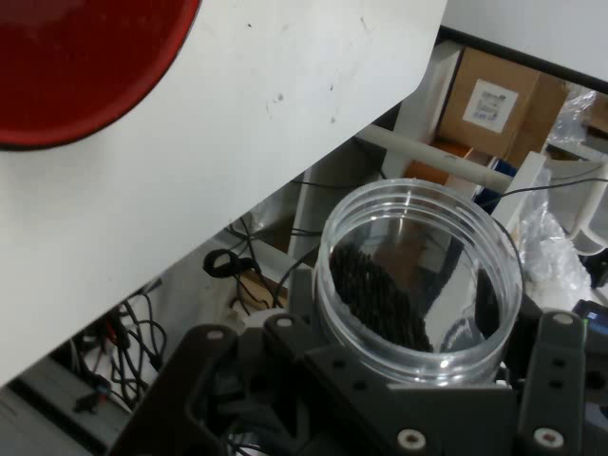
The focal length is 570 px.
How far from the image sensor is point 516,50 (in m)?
0.898

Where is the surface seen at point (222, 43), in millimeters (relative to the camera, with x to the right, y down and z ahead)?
(-56, -125, 392)

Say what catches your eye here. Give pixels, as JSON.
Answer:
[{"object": "open jar", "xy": [418, 275]}]

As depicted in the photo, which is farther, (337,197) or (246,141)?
(337,197)

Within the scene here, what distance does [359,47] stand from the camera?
0.591 m

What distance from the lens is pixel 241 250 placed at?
897mm

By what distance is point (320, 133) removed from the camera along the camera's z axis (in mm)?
601

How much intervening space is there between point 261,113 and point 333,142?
0.183m

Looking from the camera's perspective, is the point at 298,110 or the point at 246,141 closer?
the point at 246,141

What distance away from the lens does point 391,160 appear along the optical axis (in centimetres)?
134.7

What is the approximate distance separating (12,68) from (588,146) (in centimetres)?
382.3

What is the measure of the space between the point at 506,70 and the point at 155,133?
1.119 m

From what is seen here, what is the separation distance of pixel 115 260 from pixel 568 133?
4.615 feet

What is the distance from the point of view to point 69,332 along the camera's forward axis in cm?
39.0

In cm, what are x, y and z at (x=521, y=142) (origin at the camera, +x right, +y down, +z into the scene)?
(51.0, -20.1, 137.2)

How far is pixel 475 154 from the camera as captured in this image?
4.822 feet

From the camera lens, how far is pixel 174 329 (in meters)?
1.718

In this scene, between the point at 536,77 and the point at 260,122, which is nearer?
the point at 260,122
